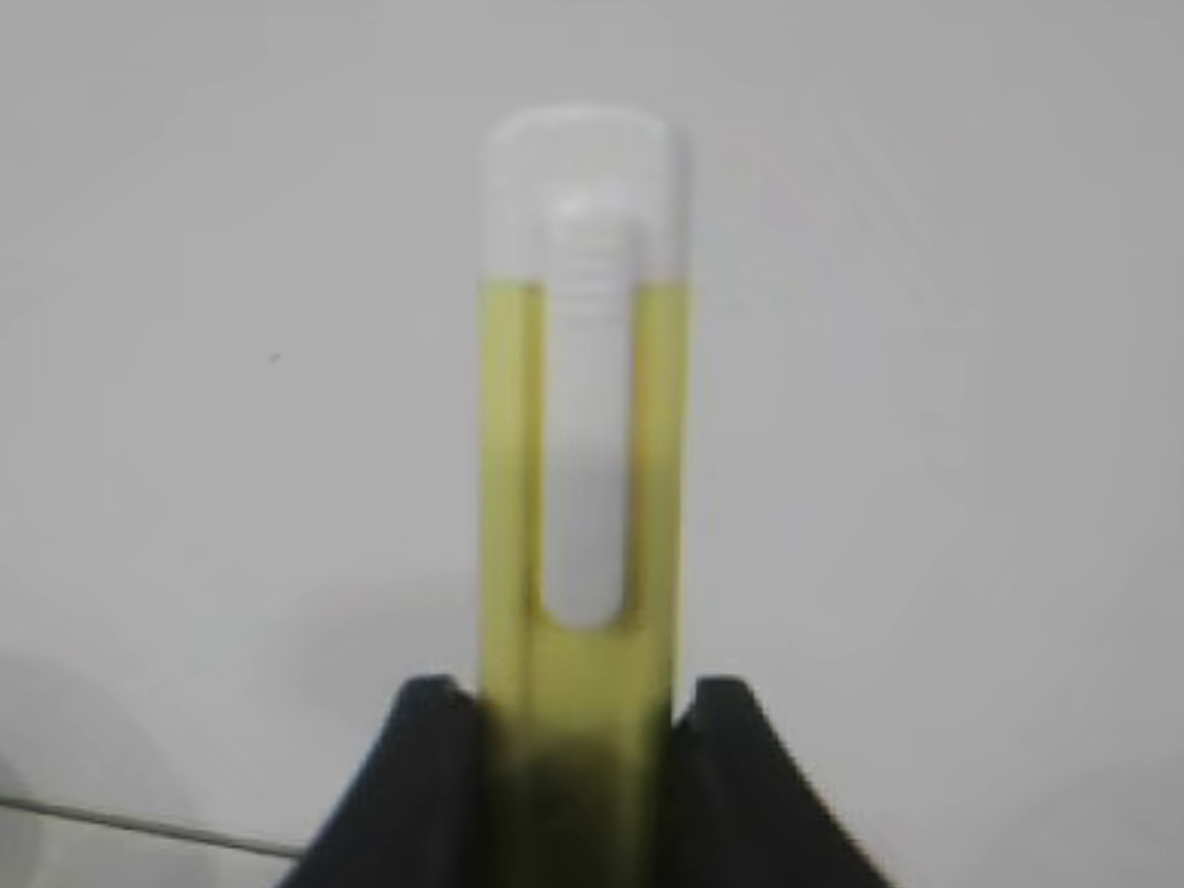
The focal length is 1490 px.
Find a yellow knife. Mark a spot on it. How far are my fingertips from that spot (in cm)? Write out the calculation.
Where the fingertips would meet: pixel (564, 718), depth ≈ 12.1 cm
Yellow knife: pixel (575, 651), depth ≈ 10.6 cm
Ahead = object depth - fingertip depth = 10.6 - 12.1 = -1.5 cm
Right of the fingertips ≈ 0.1 cm
Down from the fingertips ≈ -0.8 cm
Total distance = √(ahead² + right² + down²) = √((-1.5)² + 0.1² + (-0.8)²) = 1.7 cm
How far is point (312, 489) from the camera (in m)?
0.461
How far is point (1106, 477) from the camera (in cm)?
43.7
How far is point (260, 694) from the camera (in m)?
0.410
